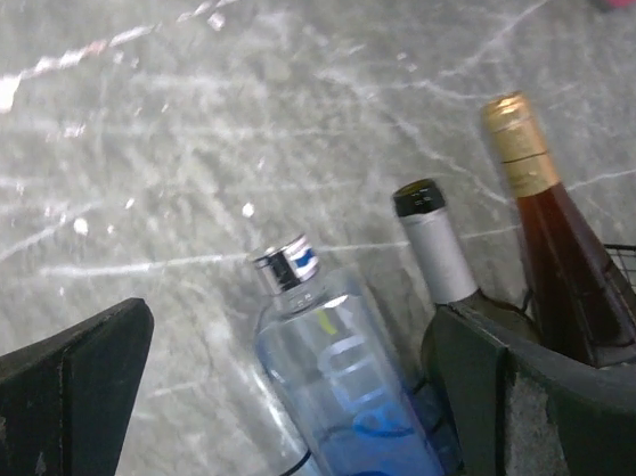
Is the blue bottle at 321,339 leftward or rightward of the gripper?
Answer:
Right.
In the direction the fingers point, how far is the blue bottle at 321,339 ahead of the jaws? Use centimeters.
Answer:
About 4.1 cm.
